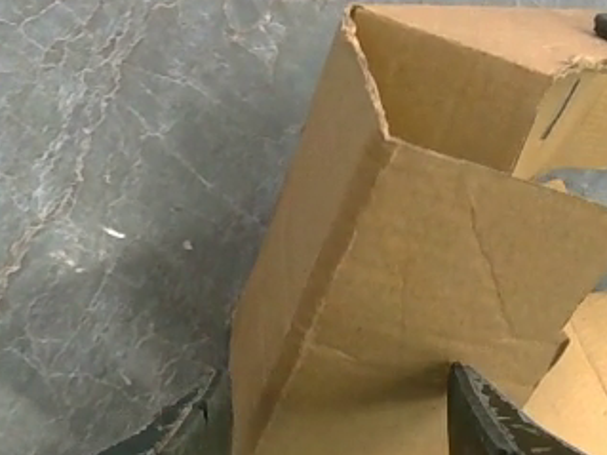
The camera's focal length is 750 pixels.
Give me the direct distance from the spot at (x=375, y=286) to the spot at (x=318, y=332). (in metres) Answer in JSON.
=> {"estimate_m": 0.014}
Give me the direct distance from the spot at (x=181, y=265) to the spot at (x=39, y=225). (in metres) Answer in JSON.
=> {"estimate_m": 0.039}
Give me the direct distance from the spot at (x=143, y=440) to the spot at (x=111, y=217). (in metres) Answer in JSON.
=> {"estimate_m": 0.101}
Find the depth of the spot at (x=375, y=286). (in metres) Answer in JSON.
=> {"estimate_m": 0.136}
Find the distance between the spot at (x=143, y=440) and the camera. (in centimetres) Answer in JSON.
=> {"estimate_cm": 10.4}
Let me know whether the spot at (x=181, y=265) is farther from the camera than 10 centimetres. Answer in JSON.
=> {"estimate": true}
